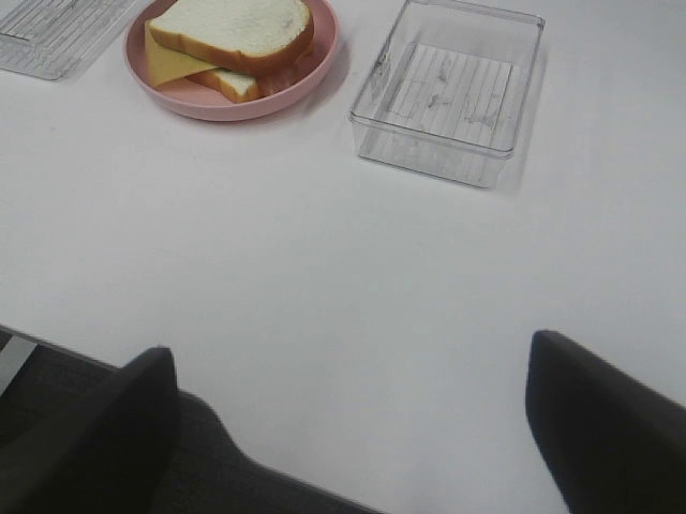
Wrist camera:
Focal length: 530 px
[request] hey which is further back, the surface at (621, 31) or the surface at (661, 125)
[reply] It's the surface at (621, 31).
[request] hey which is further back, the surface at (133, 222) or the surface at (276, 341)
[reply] It's the surface at (133, 222).
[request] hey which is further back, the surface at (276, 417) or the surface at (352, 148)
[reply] It's the surface at (352, 148).
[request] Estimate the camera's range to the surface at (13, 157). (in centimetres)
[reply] 47.1 cm from the camera.
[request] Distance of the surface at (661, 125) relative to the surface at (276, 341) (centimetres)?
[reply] Looks like 39.6 cm.
